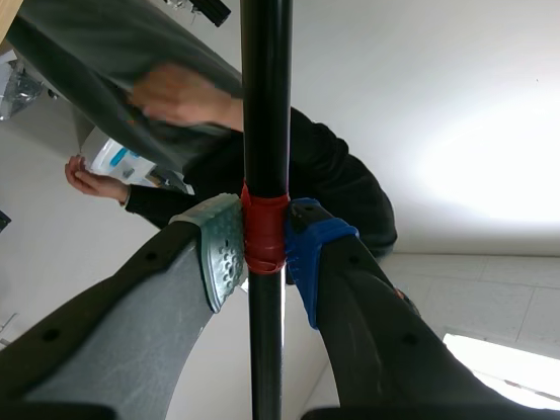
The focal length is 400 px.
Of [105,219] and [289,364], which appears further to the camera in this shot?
[289,364]

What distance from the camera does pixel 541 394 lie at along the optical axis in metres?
1.412

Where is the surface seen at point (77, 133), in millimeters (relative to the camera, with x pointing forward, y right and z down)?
(2032, -1019, -389)

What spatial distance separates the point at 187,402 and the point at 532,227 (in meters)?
2.041

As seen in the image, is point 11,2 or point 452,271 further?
point 452,271

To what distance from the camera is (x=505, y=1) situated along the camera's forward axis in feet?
3.456

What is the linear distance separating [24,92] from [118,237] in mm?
799

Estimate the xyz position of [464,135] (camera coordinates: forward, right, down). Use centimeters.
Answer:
(153.0, 73.6, -29.9)

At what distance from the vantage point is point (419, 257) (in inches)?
98.34

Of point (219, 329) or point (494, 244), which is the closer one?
point (494, 244)

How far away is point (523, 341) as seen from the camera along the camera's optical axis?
1.602 meters

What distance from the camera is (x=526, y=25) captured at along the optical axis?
106.9 cm

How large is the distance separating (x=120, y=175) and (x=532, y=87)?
6.202 feet

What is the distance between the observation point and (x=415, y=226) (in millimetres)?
2250

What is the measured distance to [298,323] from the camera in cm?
256.6

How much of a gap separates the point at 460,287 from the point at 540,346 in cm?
56.0

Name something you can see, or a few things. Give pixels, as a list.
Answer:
- rod [262, 81]

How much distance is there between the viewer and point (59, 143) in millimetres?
1993
